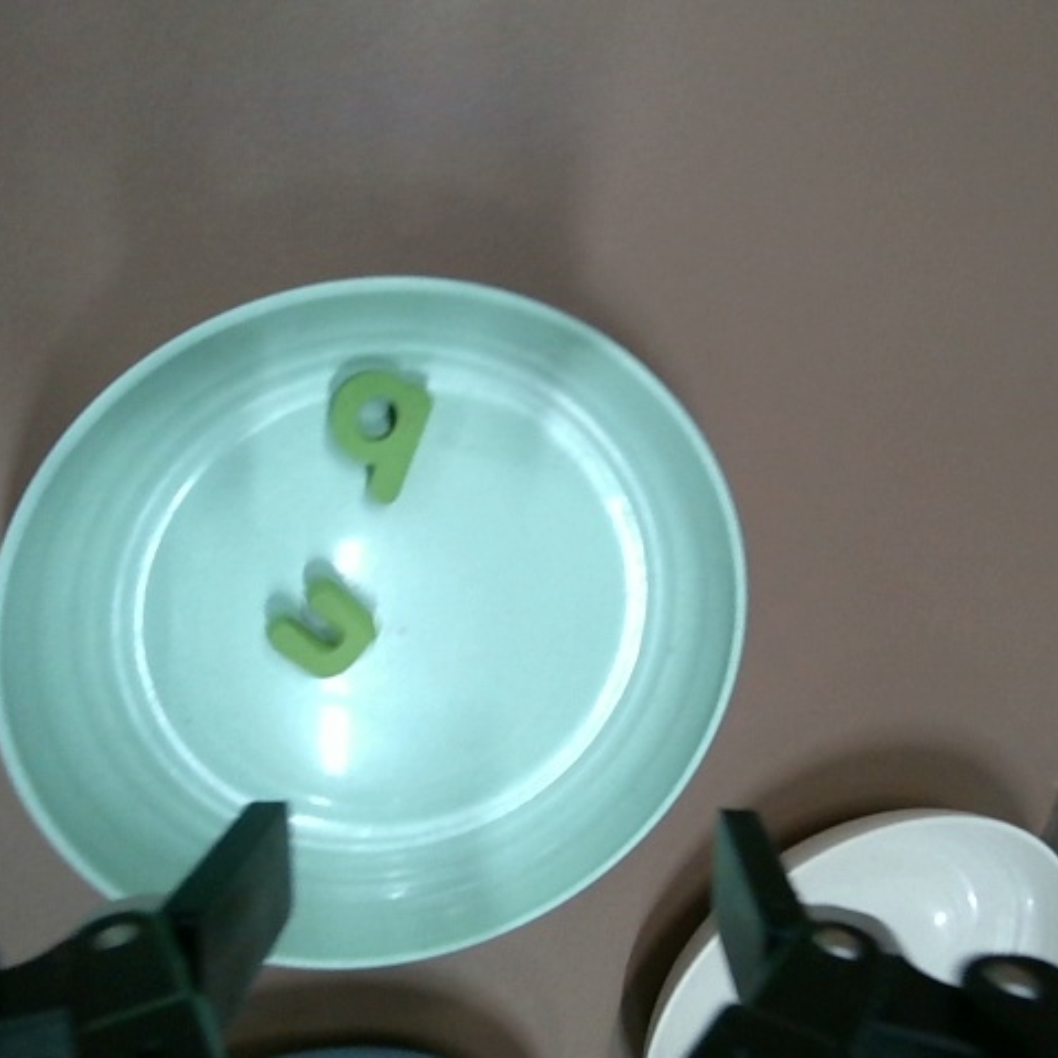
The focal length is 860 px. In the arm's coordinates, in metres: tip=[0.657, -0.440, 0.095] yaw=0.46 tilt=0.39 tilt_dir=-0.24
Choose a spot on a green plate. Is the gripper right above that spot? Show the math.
Green plate: at (382, 556)
Where the gripper would land: (422, 648)
Error right in the image ≈ -0.010 m
Error up in the image ≈ 0.030 m
Image right, in the arm's axes = (cos(yaw), sin(yaw)) = (cos(0.46), sin(0.46)) = (0.896, 0.444)
Image up, in the arm's axes = (-sin(yaw), cos(yaw)) = (-0.444, 0.896)
Move = error right × image right + error up × image up = -0.010 × (0.896, 0.444) + 0.030 × (-0.444, 0.896) = (-0.022, 0.022) m
Target = tip + move = (0.657, -0.440) + (-0.022, 0.022) = (0.635, -0.418) m
Distance to move = √((-0.022)² + 0.022²) = 0.031 m
Lined up (within 0.02 m)? 0.031 ≥ 0.02, so no
